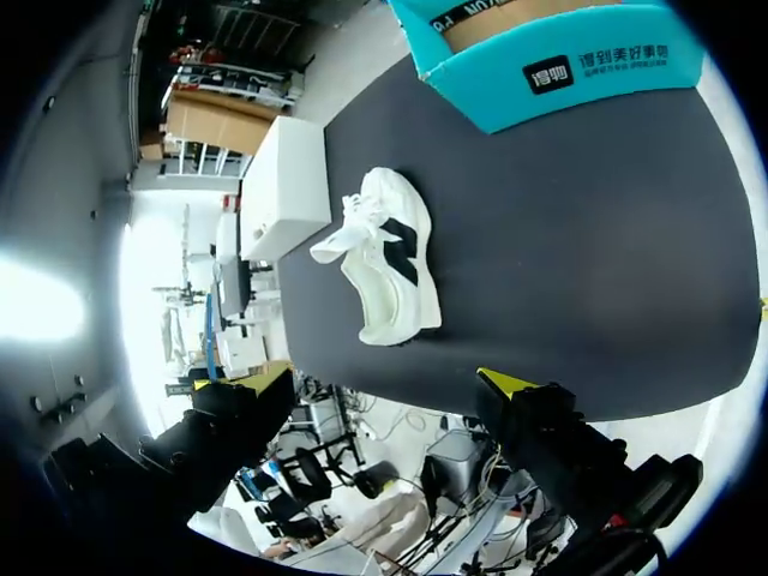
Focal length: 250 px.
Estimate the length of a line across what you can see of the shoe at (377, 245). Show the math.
Real size ≈ 23.7 cm
Endpoints: (350, 197), (424, 327)
Size in the image = √((424 − 350)² + (327 − 197)²) = 150 px
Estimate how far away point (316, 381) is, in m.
2.084
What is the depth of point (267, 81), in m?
2.346
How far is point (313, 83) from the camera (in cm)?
233.9
